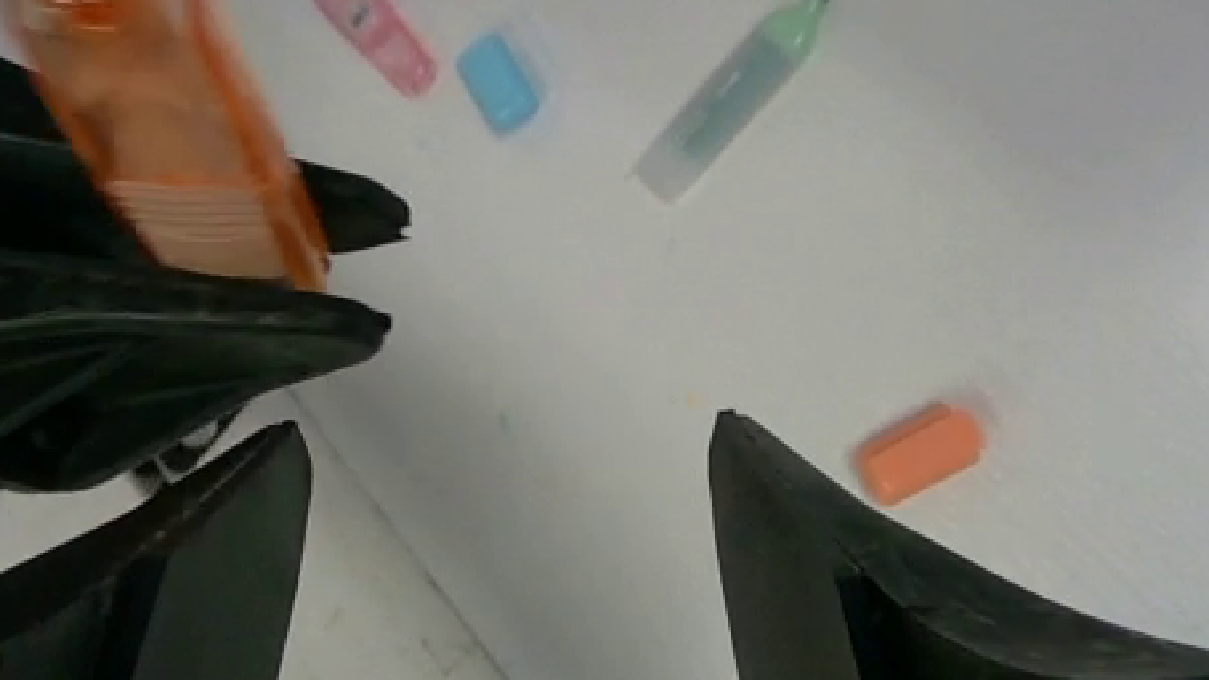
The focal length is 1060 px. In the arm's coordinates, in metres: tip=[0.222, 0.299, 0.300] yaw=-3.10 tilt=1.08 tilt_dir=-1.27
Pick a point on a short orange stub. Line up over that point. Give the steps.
Short orange stub: pixel (931, 444)
Where the gripper would land: (856, 445)
Gap right in the picture ≈ 0.029 m
Gap up in the picture ≈ 0.000 m
Picture right, in the arm's axes = (cos(yaw), sin(yaw)) = (cos(-3.10), sin(-3.10)) = (-0.999, -0.042)
Picture up, in the arm's axes = (-sin(yaw), cos(yaw)) = (0.042, -0.999)
Move = gap right × picture right + gap up × picture up = 0.029 × (-0.999, -0.042) + 0.000 × (0.042, -0.999) = (-0.029, -0.001) m
Target = tip + move = (0.222, 0.299) + (-0.029, -0.001) = (0.193, 0.298) m
Length of the move = √((-0.029)² + (-0.001)²) = 0.029 m
Lined up before moving (within 0.02 m)? 0.029 ≥ 0.02, so no
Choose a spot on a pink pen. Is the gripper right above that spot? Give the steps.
Pink pen: pixel (354, 3)
Where the gripper would land: (856, 445)
Gap right in the picture ≈ -0.218 m
Gap up in the picture ≈ 0.214 m
Picture right, in the arm's axes = (cos(yaw), sin(yaw)) = (cos(-3.10), sin(-3.10)) = (-0.999, -0.042)
Picture up, in the arm's axes = (-sin(yaw), cos(yaw)) = (0.042, -0.999)
Move = gap right × picture right + gap up × picture up = -0.218 × (-0.999, -0.042) + 0.214 × (0.042, -0.999) = (0.227, -0.205) m
Target = tip + move = (0.222, 0.299) + (0.227, -0.205) = (0.449, 0.094) m
Length of the move = √(0.227² + (-0.205)²) = 0.306 m
Lined up (within 0.02 m)? 0.306 ≥ 0.02, so no
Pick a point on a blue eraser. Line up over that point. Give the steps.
Blue eraser: pixel (495, 70)
Where the gripper would land: (856, 445)
Gap right in the picture ≈ -0.140 m
Gap up in the picture ≈ 0.165 m
Picture right, in the arm's axes = (cos(yaw), sin(yaw)) = (cos(-3.10), sin(-3.10)) = (-0.999, -0.042)
Picture up, in the arm's axes = (-sin(yaw), cos(yaw)) = (0.042, -0.999)
Move = gap right × picture right + gap up × picture up = -0.140 × (-0.999, -0.042) + 0.165 × (0.042, -0.999) = (0.147, -0.159) m
Target = tip + move = (0.222, 0.299) + (0.147, -0.159) = (0.369, 0.140) m
Length of the move = √(0.147² + (-0.159)²) = 0.217 m
Lined up before moving (within 0.02 m)? 0.217 ≥ 0.02, so no
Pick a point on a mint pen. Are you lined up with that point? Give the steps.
Mint pen: pixel (766, 59)
Where the gripper would land: (856, 445)
Gap right in the picture ≈ -0.023 m
Gap up in the picture ≈ 0.151 m
Picture right, in the arm's axes = (cos(yaw), sin(yaw)) = (cos(-3.10), sin(-3.10)) = (-0.999, -0.042)
Picture up, in the arm's axes = (-sin(yaw), cos(yaw)) = (0.042, -0.999)
Move = gap right × picture right + gap up × picture up = -0.023 × (-0.999, -0.042) + 0.151 × (0.042, -0.999) = (0.029, -0.150) m
Target = tip + move = (0.222, 0.299) + (0.029, -0.150) = (0.251, 0.149) m
Length of the move = √(0.029² + (-0.150)²) = 0.153 m
Lined up (within 0.02 m)? 0.153 ≥ 0.02, so no
